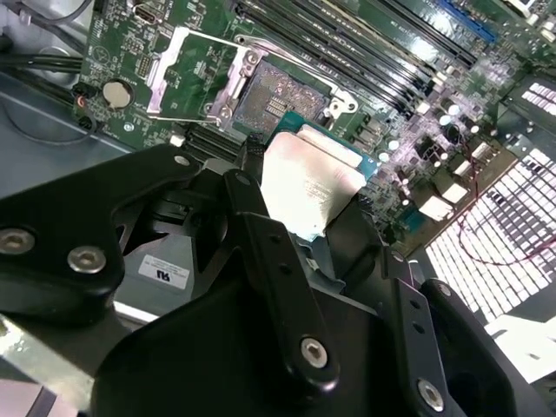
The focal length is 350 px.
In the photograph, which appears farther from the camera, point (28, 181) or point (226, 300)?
point (28, 181)

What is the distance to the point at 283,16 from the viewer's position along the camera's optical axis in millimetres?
227

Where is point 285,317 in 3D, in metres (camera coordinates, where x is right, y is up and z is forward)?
(0.002, -0.021, 0.064)

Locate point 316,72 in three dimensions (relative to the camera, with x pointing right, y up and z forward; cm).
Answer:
(2.9, 9.7, 24.8)

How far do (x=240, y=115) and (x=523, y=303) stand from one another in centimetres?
22.5

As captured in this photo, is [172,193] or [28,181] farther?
[28,181]

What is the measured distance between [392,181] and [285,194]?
18.0cm

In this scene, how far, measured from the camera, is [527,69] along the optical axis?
9.56 inches

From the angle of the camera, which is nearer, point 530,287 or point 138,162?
point 138,162

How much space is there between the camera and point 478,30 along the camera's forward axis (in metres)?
0.22

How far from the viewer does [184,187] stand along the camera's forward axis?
10.1 centimetres

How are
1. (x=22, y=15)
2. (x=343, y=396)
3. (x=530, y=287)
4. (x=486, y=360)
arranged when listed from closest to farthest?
(x=343, y=396) → (x=486, y=360) → (x=530, y=287) → (x=22, y=15)

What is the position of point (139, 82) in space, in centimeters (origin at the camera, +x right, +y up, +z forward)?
(-10.3, 9.4, 25.7)

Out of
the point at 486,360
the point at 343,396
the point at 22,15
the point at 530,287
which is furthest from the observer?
the point at 22,15

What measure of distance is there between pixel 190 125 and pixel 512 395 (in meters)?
0.25

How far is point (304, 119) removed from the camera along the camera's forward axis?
137 mm

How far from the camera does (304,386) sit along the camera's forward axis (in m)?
0.06

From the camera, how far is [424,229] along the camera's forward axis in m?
0.30

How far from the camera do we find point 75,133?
26.9 centimetres

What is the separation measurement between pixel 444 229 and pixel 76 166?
0.29 meters

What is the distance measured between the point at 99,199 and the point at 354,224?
0.317 feet

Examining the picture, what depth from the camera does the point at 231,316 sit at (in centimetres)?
6.9

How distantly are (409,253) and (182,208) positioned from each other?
25.8 centimetres
